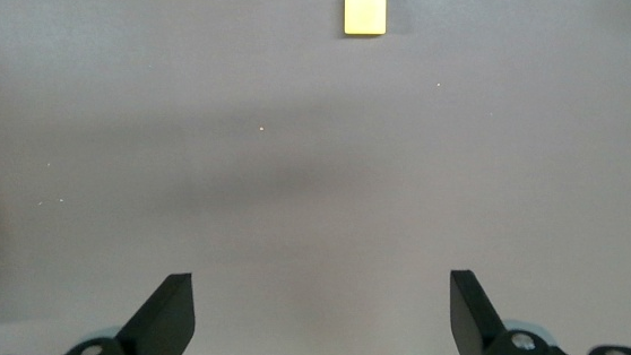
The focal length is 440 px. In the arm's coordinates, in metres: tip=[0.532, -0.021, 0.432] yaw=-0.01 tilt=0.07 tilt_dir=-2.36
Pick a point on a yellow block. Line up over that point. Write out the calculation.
Yellow block: pixel (364, 19)
Going straight down, the gripper lands at: (356, 110)
Offset right in the picture ≈ 0.012 m
Offset up in the picture ≈ 0.117 m
Picture right, in the arm's axes = (cos(yaw), sin(yaw)) = (cos(-0.01), sin(-0.01)) = (1.000, -0.010)
Picture up, in the arm's axes = (-sin(yaw), cos(yaw)) = (0.010, 1.000)
Move = offset right × picture right + offset up × picture up = 0.012 × (1.000, -0.010) + 0.117 × (0.010, 1.000) = (0.013, 0.117) m
New position = tip + move = (0.532, -0.021) + (0.013, 0.117) = (0.545, 0.096) m
Distance to move = √(0.013² + 0.117²) = 0.118 m
Lined up already (within 0.02 m)? 0.118 ≥ 0.02, so no
